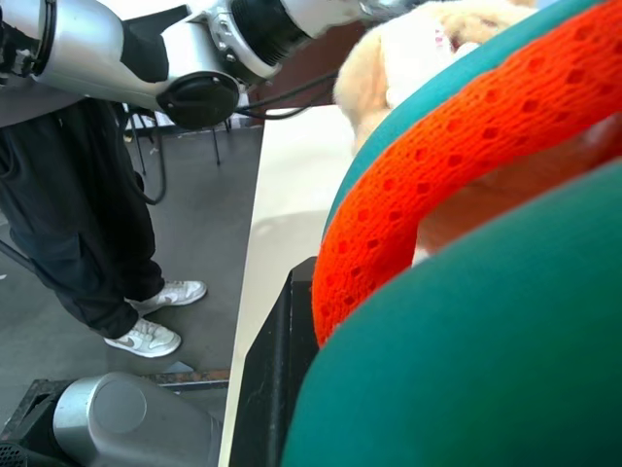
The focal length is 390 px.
- the spot at (30, 440) depth (from camera): 30.5 cm.
- which nearer the spot at (134, 450) vs the spot at (68, 16): The spot at (68, 16).
- the spot at (256, 22) depth estimate: 26.8 cm.
- distance camera to the spot at (142, 447): 34.2 cm.
